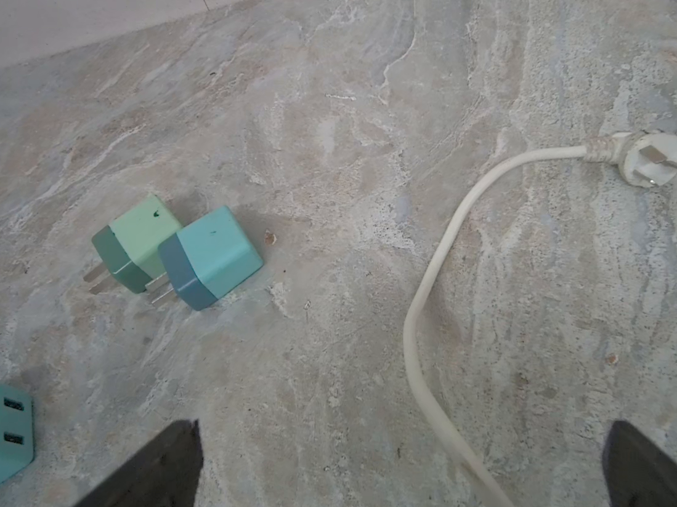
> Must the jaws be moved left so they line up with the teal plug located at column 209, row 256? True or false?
true
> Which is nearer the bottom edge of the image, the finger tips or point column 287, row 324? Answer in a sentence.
The finger tips are closer to the bottom edge than point column 287, row 324.
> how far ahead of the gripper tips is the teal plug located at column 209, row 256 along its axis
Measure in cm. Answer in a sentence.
In the pointing direction, the distance still to close between the jaws and the teal plug located at column 209, row 256 is 13.8 centimeters.
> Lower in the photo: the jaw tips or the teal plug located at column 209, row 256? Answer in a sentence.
The jaw tips are lower in the photo.
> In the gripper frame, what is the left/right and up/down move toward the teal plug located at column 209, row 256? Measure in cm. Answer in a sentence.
To center the teal plug located at column 209, row 256 on the tool axis, the gripper moves 10.0 centimeters to the left and 4.1 centimeters down.
